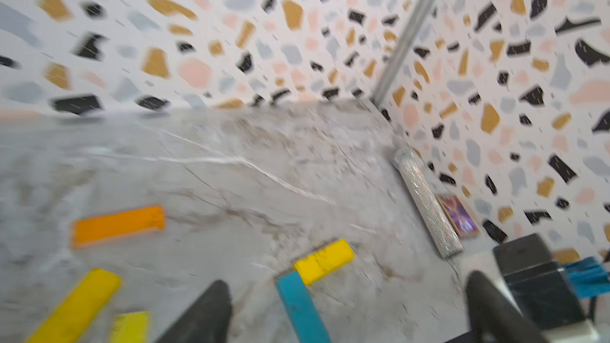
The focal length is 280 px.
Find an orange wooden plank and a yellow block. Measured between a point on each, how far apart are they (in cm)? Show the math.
Orange wooden plank: at (95, 230), depth ~ 32.0 cm
Yellow block: at (103, 284), depth ~ 28.8 cm
Gap in the image plane ~ 5.5 cm
Depth gap = 32.0 - 28.8 = 3.2 cm
Distance = sqrt(gap in the image plane**2 + depth gap**2) = sqrt(5.5**2 + 3.2**2) = 6.4 cm
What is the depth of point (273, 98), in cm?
64.4
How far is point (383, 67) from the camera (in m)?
0.783
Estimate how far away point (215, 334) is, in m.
0.087
